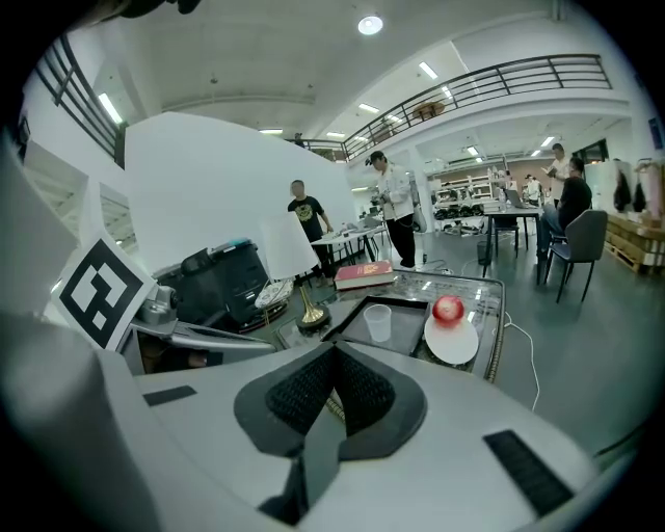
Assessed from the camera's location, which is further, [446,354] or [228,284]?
[228,284]

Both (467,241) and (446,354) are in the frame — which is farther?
(467,241)

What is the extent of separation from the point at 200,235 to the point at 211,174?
903 millimetres

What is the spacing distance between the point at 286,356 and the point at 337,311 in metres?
0.527

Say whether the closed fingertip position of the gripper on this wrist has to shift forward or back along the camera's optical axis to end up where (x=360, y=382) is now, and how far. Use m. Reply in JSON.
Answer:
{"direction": "back", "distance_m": 0.032}

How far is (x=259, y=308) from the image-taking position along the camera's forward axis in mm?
1223

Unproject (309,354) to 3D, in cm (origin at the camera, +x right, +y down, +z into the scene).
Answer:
(-1.4, 5.2, 8.3)

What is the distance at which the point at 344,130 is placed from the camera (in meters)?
4.052

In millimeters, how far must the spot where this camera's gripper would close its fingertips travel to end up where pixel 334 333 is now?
346

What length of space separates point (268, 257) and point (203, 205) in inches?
86.74

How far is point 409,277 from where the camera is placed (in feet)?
2.188

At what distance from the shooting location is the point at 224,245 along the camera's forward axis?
1.489m

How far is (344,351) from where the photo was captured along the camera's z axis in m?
0.088

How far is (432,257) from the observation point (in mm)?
2396

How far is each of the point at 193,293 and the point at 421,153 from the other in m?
5.286

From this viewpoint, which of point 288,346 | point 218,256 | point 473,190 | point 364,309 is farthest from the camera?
point 473,190

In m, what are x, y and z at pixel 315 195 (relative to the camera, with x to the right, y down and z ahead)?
(-0.356, -1.355, 2.901)

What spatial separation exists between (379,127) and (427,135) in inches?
66.22

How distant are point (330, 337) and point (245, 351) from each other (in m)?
0.332

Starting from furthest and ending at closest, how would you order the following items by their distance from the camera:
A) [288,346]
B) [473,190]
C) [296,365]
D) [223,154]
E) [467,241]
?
[473,190], [467,241], [223,154], [288,346], [296,365]

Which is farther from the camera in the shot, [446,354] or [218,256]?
[218,256]

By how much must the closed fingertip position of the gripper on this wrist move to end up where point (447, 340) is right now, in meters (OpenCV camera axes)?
(0.273, 0.122, 0.194)

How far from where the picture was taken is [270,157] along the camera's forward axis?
7.402 ft

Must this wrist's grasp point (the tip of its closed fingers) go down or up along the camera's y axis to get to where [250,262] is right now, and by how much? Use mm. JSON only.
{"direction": "up", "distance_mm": 88}

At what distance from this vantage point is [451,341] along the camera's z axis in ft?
0.964

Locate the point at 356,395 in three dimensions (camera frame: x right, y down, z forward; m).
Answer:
(0.014, 0.076, 0.076)

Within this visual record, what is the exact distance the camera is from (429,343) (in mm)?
309
